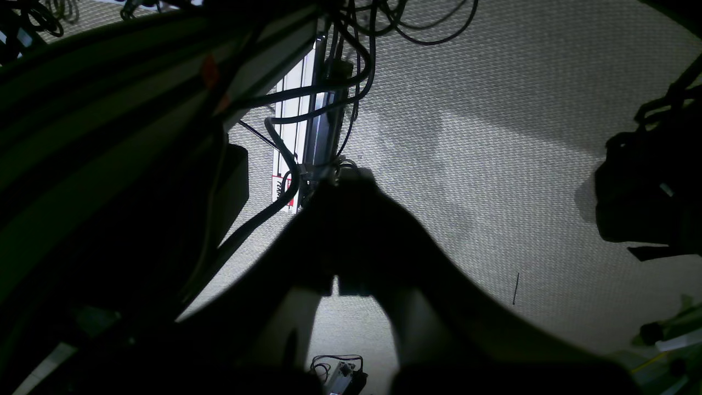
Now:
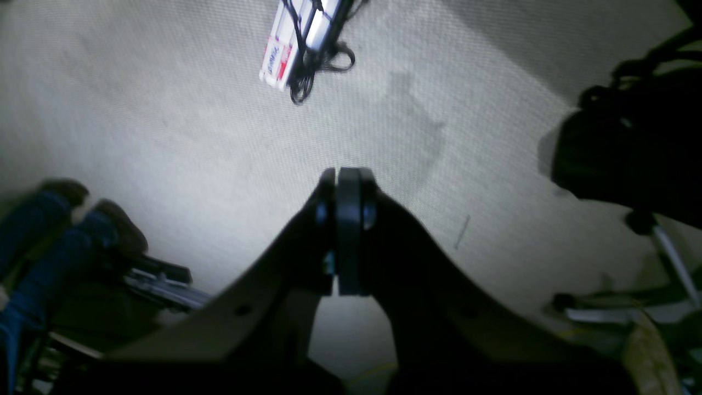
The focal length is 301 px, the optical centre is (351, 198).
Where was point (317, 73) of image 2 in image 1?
hidden
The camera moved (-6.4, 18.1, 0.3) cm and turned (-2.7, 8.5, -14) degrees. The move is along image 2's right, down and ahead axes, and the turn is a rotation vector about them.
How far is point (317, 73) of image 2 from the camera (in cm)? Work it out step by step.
Same point in image 1: hidden, so can't triangulate
Depth ~ 61.9 cm
